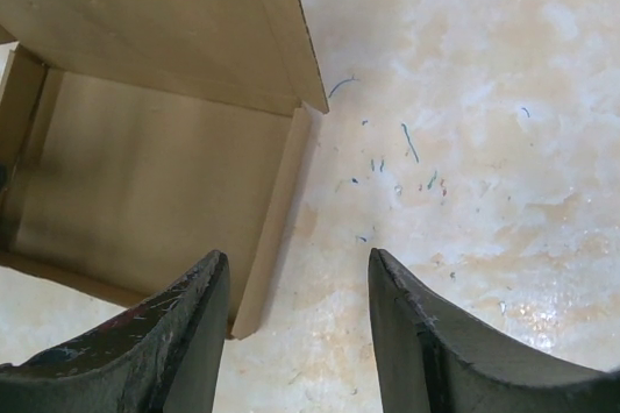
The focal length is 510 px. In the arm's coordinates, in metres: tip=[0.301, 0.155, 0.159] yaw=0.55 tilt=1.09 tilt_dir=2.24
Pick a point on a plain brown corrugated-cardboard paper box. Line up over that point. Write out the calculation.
Plain brown corrugated-cardboard paper box: pixel (149, 135)
Going straight down, the gripper lands at: (356, 278)
Offset right in the picture ≈ -0.133 m
Offset up in the picture ≈ 0.091 m
Picture right, in the arm's axes = (cos(yaw), sin(yaw)) = (cos(0.55), sin(0.55)) = (0.853, 0.523)
Picture up, in the arm's axes = (-sin(yaw), cos(yaw)) = (-0.523, 0.853)
Move = offset right * picture right + offset up * picture up = -0.133 * (0.853, 0.523) + 0.091 * (-0.523, 0.853) = (-0.161, 0.008) m
Goal = tip + move = (0.301, 0.155) + (-0.161, 0.008) = (0.140, 0.163) m
Length of the move = sqrt((-0.161)^2 + 0.008^2) = 0.161 m
Lined up before moving (within 0.02 m)? 0.161 >= 0.02, so no
